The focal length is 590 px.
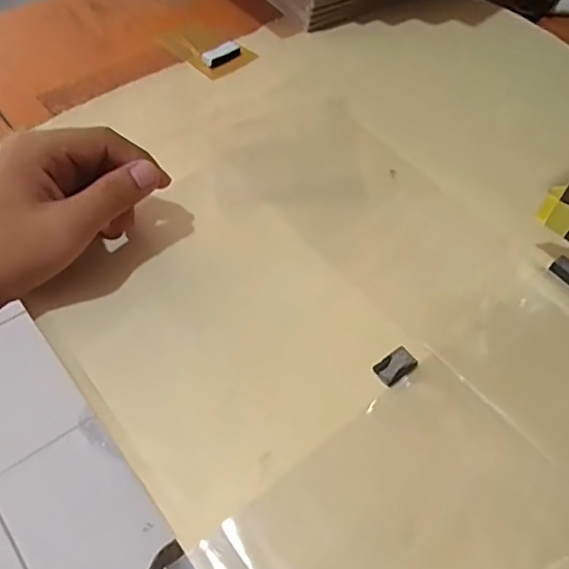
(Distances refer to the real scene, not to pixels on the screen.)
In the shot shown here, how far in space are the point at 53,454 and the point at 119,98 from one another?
93.8cm

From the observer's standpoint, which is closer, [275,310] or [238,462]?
[238,462]

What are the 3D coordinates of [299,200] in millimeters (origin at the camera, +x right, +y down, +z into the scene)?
(10, -56, 396)

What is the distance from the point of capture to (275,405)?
0.31 m

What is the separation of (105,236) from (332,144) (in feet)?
0.57

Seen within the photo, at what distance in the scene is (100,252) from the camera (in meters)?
0.36

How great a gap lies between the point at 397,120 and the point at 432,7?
0.17 metres

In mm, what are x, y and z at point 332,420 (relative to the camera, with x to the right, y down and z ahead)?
(25, 70, 307)

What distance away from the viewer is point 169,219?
38.2 centimetres

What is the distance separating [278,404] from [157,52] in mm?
333

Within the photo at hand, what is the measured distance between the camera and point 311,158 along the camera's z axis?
16.52 inches

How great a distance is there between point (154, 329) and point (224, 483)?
9.5 cm

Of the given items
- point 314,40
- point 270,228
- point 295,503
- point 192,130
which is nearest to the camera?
point 295,503

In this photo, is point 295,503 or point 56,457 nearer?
point 295,503

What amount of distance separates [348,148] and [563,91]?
0.19 meters

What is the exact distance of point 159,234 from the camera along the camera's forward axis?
1.231ft

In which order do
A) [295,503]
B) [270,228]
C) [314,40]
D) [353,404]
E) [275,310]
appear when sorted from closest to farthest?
[295,503] < [353,404] < [275,310] < [270,228] < [314,40]

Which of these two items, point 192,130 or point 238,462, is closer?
point 238,462

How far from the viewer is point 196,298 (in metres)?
0.35

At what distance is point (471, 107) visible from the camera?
46.2 centimetres

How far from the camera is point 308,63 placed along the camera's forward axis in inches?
19.30

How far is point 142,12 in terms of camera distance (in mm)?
531

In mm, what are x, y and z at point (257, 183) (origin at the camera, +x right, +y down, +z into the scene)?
(-19, -69, 403)
